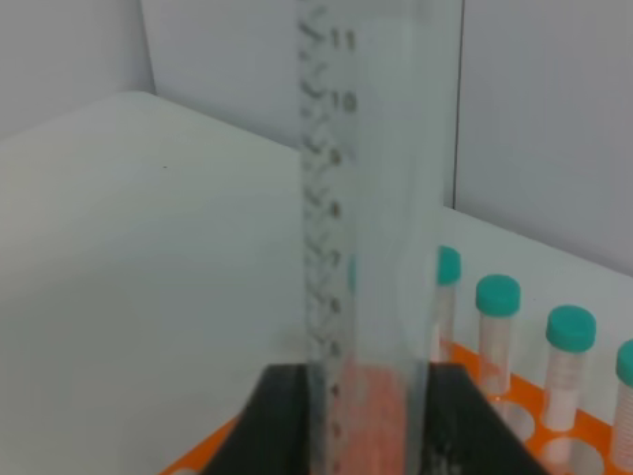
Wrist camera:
1. Give me the range from the camera to the spot at pixel x=560, y=169. Answer in mm. Just the number.
593
2. Distance of the spot at pixel x=137, y=397 from the lens? Answer in mm. Just the number.
516
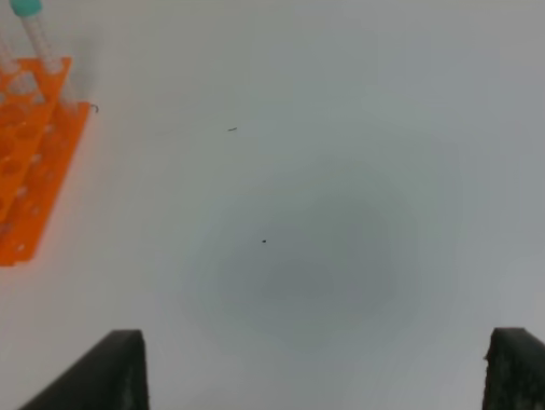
3. Give me the range from the camera to the spot at pixel x=377, y=349. Answer in mm. Just the number.
398
4. Distance of the spot at pixel x=280, y=249 from the lens? Answer in mm. Just the number.
454
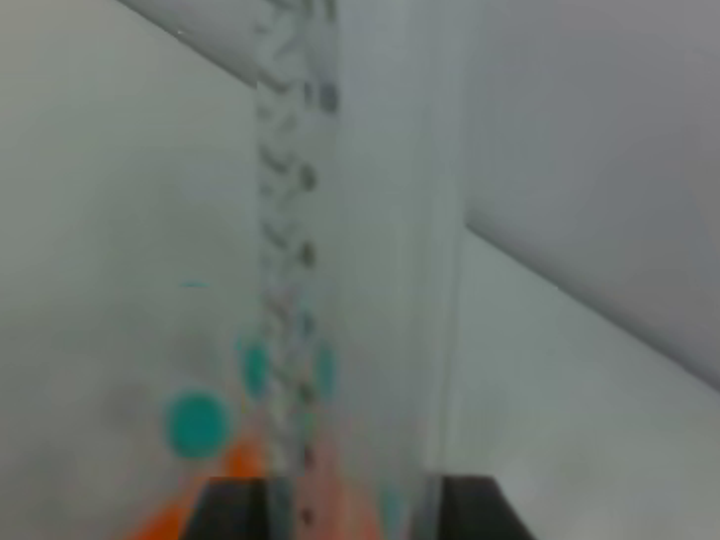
5. Give me the range from the camera to the spot at pixel x=2, y=446. Answer in mm. Just the number.
510
6. Distance of the spot at pixel x=715, y=24 from the lens? Answer in mm. Just the number.
463
